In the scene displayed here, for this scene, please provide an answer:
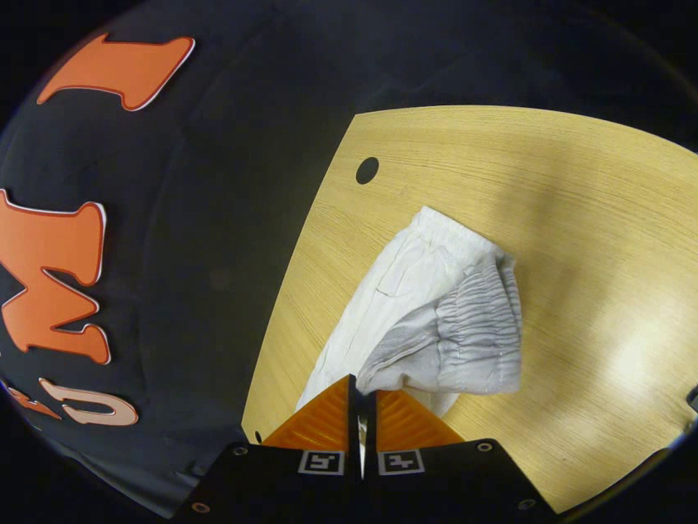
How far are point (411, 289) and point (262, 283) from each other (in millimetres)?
369

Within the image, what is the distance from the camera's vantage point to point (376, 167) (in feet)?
1.346

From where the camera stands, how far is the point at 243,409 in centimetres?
65.1

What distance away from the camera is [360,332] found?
0.341 m

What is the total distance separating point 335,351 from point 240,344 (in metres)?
0.334

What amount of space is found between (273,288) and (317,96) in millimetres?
477

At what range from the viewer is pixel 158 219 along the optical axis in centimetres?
36.9

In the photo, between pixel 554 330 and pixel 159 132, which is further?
pixel 159 132

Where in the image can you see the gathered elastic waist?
(479,317)

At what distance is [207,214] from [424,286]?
38.8 centimetres

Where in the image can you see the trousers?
(438, 308)

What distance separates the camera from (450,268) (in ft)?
0.853

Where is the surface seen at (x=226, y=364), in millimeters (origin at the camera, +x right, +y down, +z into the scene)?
(-314, 294, 577)

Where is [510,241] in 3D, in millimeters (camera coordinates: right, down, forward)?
(156, -23, 222)

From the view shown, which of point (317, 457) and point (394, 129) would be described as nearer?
point (317, 457)

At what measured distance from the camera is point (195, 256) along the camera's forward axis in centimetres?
44.0

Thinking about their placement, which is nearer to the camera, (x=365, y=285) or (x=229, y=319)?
(x=365, y=285)

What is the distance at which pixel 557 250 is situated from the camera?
0.598ft

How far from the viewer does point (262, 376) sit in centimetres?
58.9
